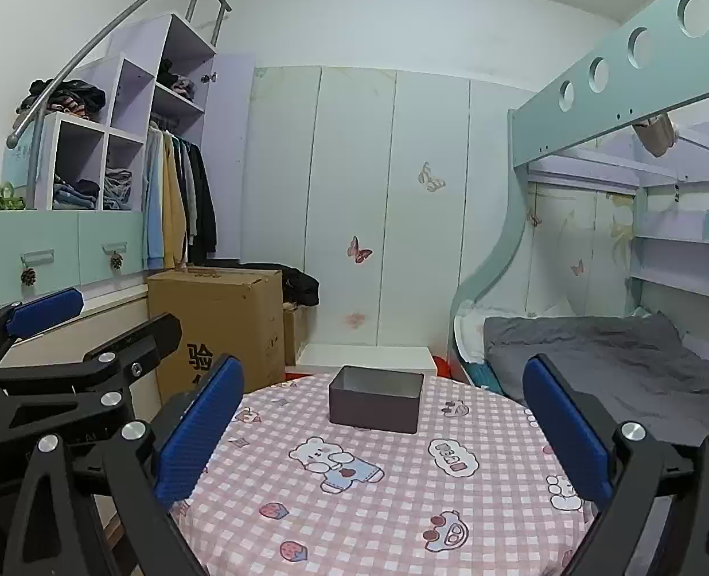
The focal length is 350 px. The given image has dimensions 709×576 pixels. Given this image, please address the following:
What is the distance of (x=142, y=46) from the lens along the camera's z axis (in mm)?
1073

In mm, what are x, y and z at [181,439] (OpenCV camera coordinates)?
(-44, 39, 76)

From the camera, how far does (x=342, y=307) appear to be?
1810mm

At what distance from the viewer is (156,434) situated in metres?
0.075

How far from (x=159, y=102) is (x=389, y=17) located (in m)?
1.307

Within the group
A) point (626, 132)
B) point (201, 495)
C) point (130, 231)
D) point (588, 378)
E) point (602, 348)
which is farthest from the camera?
point (626, 132)

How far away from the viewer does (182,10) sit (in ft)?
4.974

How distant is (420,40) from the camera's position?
5.128ft

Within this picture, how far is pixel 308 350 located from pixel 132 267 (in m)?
0.918

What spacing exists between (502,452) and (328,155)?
1570mm

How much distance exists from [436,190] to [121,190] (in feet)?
4.708

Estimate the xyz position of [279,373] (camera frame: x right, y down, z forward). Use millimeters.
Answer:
(-297, 338, 1356)

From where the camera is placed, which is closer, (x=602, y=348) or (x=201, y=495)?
(x=201, y=495)

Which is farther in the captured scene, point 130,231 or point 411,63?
point 411,63

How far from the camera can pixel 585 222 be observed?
5.359ft

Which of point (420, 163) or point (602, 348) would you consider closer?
point (602, 348)

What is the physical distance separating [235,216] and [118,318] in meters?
0.866

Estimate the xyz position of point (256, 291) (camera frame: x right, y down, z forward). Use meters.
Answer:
(-0.313, 0.013, 1.104)

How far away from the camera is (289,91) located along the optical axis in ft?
5.368

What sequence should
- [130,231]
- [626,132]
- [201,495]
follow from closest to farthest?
[201,495], [130,231], [626,132]

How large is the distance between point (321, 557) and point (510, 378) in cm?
106.5

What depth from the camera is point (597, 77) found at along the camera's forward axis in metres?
0.829

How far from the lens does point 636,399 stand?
82.3 centimetres
